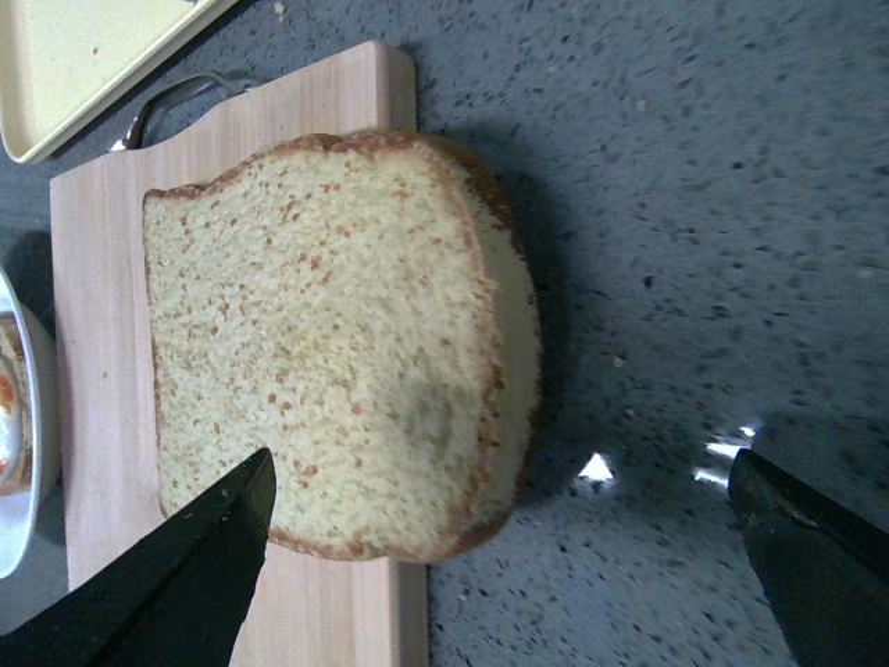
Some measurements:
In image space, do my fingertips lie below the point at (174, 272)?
yes
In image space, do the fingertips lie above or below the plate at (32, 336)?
below
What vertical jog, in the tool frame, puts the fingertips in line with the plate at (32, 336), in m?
down: 0.068 metres
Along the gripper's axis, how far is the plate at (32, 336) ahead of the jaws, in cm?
16.4 centimetres
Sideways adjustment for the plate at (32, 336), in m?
left: 0.217 metres
